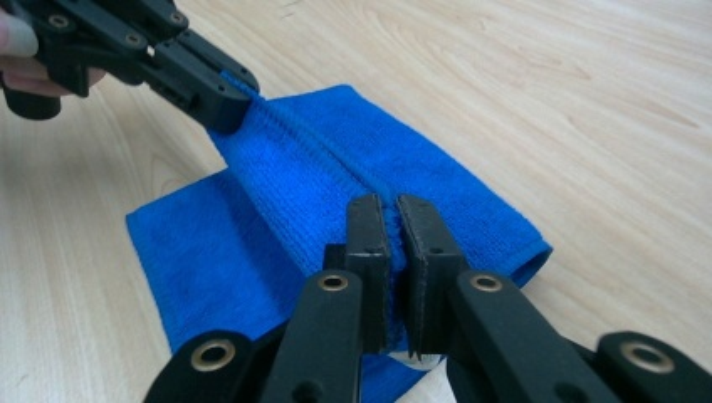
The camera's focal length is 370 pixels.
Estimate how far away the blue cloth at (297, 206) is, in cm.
18.1
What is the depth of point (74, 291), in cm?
18.7
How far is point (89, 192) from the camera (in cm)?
23.0
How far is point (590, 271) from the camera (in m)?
0.174
